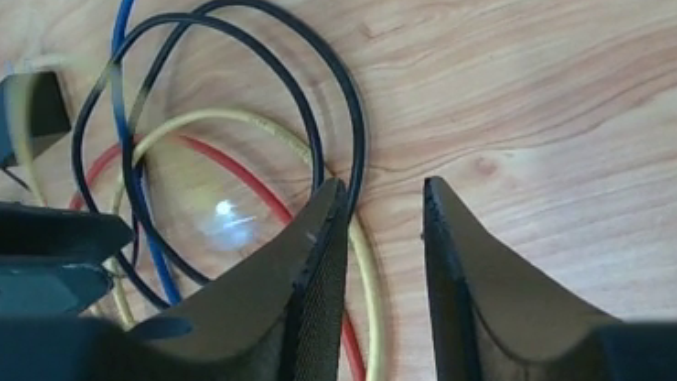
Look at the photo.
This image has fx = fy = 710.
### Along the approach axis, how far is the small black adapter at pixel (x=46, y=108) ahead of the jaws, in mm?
About 214 millimetres.

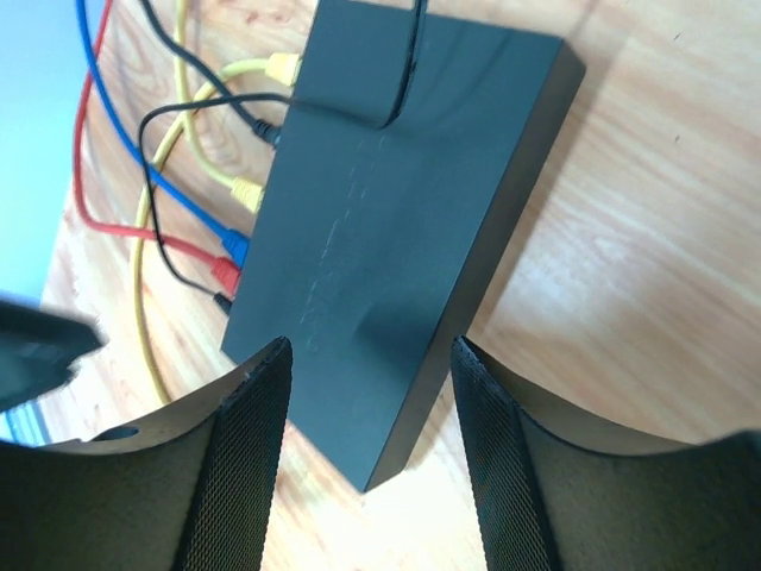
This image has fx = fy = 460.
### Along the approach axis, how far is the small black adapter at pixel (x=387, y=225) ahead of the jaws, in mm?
About 34 millimetres.

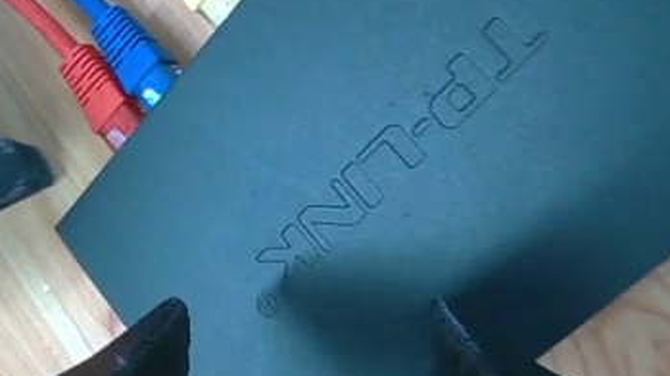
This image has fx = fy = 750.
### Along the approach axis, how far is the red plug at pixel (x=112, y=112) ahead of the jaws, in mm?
About 61 millimetres.

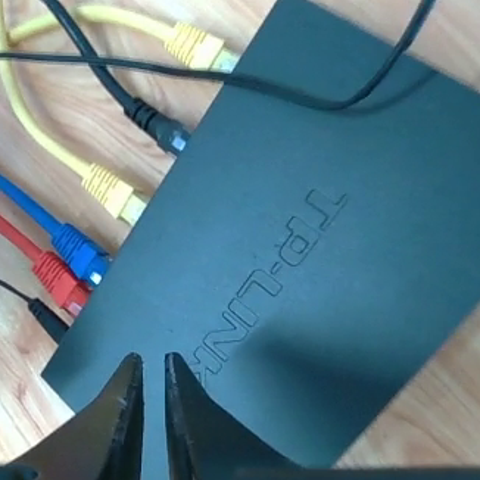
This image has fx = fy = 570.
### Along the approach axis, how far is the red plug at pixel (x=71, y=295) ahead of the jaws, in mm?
About 59 millimetres.

